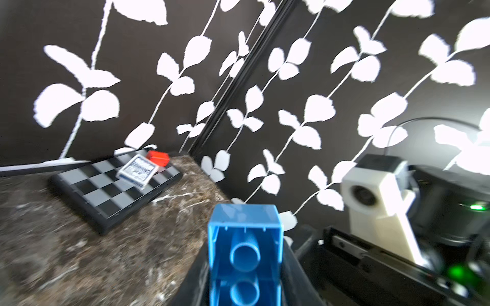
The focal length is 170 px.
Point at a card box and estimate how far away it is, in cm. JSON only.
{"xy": [138, 172], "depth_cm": 43.4}
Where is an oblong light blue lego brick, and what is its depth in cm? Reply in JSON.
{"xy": [245, 238], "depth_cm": 7.2}
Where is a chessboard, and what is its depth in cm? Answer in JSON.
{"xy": [106, 190], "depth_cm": 36.7}
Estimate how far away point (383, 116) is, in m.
0.563
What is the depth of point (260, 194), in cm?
73.0
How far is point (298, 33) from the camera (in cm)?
64.2
